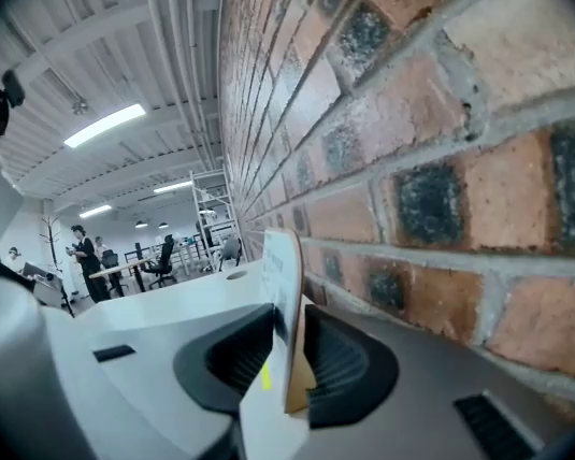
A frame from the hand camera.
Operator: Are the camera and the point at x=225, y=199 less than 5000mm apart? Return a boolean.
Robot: True
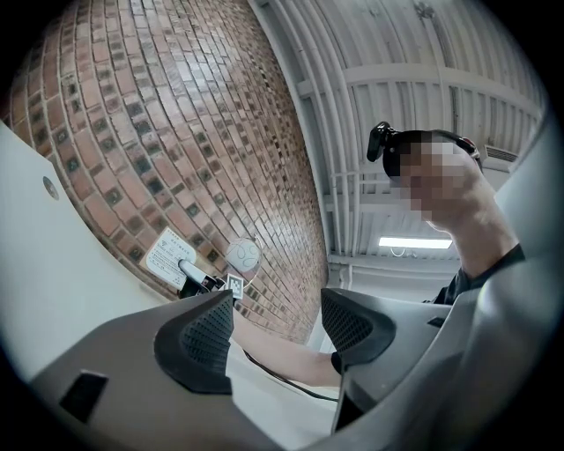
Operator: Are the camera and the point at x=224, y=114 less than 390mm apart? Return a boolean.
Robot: False
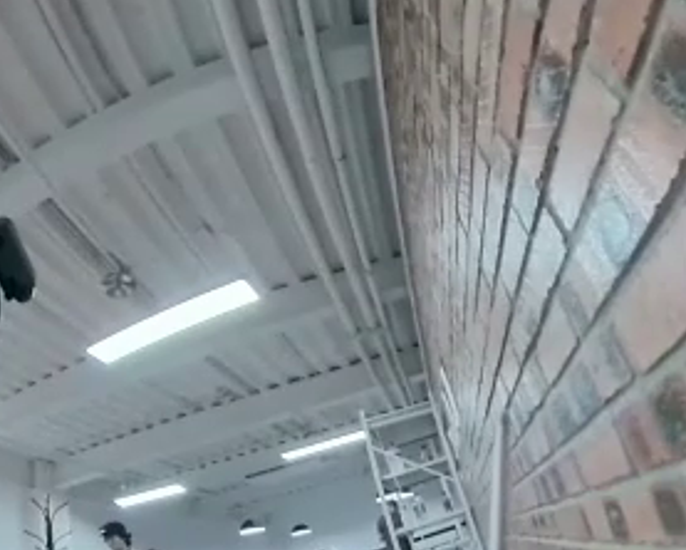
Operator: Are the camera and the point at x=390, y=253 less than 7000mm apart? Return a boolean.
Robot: True
